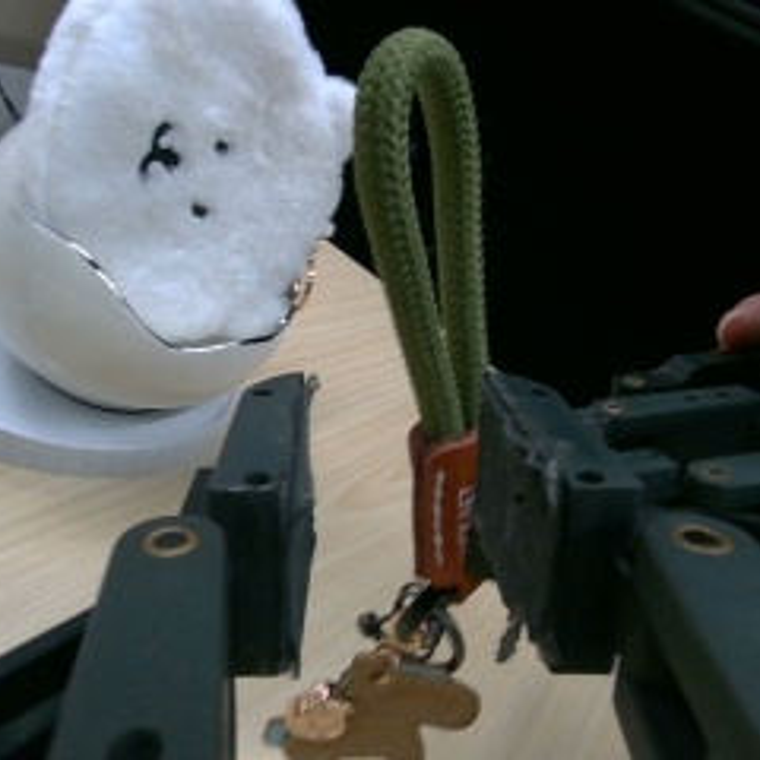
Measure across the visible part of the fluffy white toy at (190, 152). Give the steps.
Actual size ≈ 12.3 cm
Edges: (37, 78), (330, 221)
Apparent size = √((330 - 37)² + (221 - 78)²) = 326 px
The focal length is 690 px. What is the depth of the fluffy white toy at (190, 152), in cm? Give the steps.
Depth = focal length · actual size / apparent size = 690 · 12.3 / 326 = 26.0 cm
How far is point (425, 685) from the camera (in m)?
0.135
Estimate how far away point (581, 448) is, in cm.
8.3
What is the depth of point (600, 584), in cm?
7.8
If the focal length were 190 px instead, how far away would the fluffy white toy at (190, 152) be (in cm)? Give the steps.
Depth = focal length · actual size / apparent size = 190 · 12.3 / 326 = 7.2 cm
